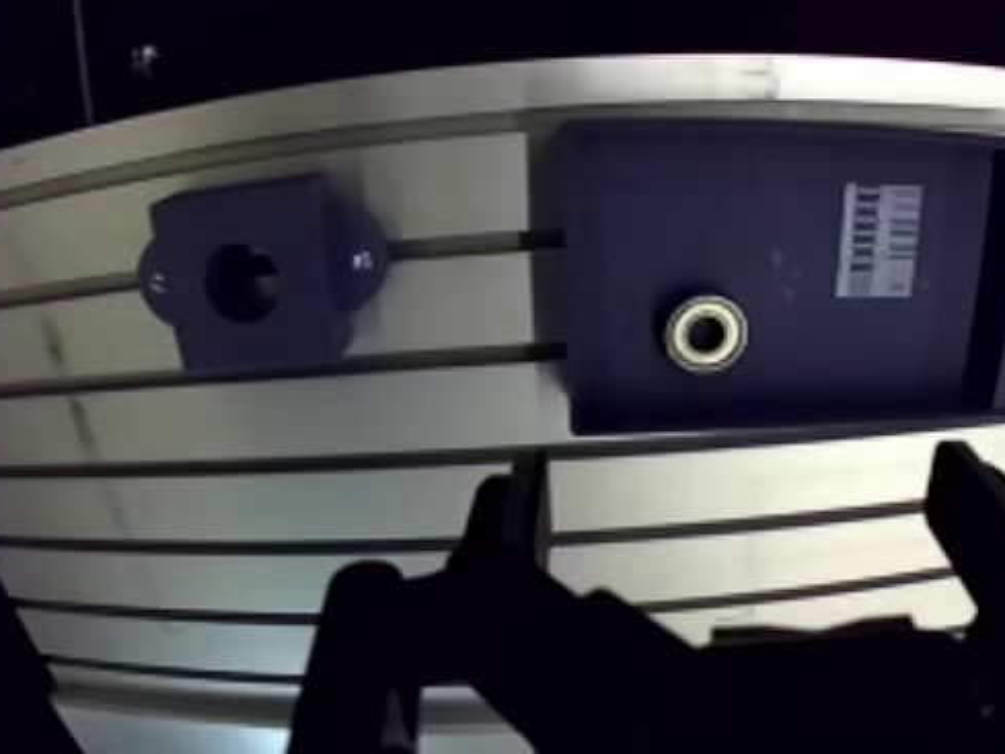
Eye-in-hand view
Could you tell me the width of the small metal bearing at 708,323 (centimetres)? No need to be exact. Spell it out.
three centimetres
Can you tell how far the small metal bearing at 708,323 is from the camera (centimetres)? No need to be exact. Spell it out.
thirty-three centimetres
